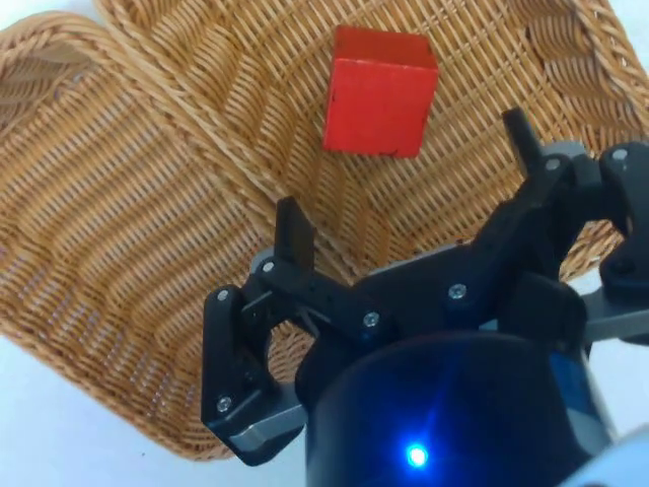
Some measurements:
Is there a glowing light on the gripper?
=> Yes, there is
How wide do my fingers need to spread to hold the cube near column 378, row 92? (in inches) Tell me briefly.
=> Edge to edge, the cube near column 378, row 92 spans 2.0 in.
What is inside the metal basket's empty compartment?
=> The basket isn't metal; it looks woven, like wicker, and its left compartment appears empty.
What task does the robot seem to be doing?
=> Picking up or placing a block
